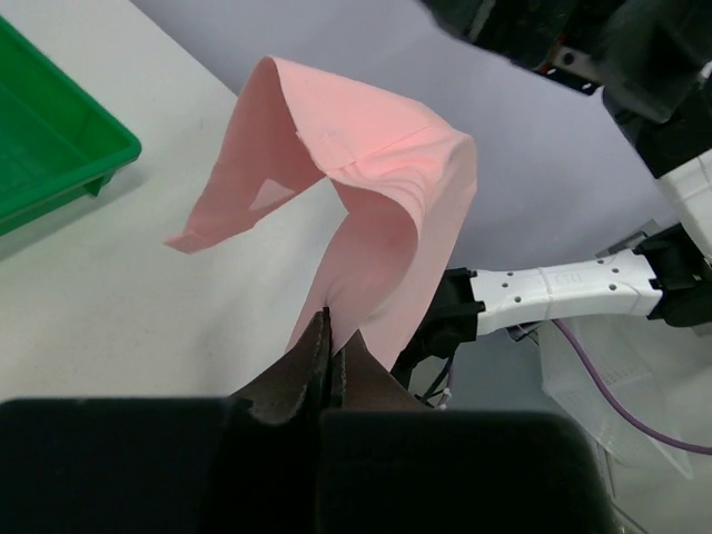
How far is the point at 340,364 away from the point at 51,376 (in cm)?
33.8

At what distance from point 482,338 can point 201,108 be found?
587 millimetres

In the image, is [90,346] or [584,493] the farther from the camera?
[90,346]

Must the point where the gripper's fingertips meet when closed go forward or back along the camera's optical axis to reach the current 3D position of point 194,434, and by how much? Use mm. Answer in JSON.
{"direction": "back", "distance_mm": 117}

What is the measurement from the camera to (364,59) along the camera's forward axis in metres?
0.654

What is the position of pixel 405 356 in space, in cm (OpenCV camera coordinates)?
(6.2, 10.6, 53.1)

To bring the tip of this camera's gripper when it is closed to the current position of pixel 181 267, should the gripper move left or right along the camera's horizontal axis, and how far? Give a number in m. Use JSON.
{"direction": "left", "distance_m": 0.177}

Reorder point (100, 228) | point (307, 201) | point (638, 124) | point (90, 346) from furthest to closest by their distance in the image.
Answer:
point (307, 201)
point (100, 228)
point (90, 346)
point (638, 124)

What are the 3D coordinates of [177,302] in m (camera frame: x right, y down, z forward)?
(-0.178, 0.032, 0.437)

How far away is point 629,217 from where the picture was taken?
2.240 ft

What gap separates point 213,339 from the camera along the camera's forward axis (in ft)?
1.443

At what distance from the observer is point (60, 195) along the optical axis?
14.24 inches

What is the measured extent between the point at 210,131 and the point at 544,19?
49.9cm

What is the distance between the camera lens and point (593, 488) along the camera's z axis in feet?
0.098

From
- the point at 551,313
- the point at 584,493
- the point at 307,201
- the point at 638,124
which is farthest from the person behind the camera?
the point at 307,201

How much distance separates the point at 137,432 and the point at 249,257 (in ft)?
1.676

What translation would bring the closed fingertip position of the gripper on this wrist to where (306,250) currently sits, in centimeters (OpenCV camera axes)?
(-6.0, -4.4, 45.3)

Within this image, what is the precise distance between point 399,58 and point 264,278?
1.263 feet

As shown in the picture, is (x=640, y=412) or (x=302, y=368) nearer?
(x=302, y=368)

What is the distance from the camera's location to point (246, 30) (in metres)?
0.675

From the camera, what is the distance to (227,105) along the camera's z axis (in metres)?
0.667

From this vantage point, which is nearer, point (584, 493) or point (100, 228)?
point (584, 493)

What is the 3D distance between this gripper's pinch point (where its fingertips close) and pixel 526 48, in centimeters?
17.3

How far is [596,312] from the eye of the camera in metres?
0.469

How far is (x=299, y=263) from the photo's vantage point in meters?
0.580

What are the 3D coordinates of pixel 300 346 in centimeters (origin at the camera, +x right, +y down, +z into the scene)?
(-1.3, 1.9, 11.0)

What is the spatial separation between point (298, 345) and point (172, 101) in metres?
0.590
